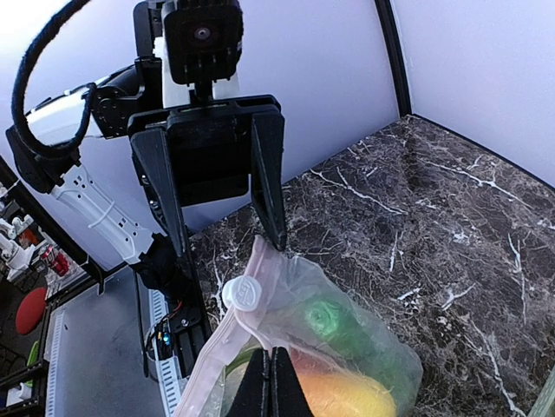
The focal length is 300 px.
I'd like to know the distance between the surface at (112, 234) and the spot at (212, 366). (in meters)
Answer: About 0.404 meters
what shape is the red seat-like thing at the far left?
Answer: round, like a disc
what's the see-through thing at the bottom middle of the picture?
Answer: a plastic bag
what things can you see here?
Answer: a robot arm with a black gripper, a clear bag with green and orange-yellow things inside, a dark marbled surface, white walls, and some clutter off to the left.
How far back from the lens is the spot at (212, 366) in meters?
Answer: About 0.130 meters
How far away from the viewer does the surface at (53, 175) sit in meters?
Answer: About 0.373 meters
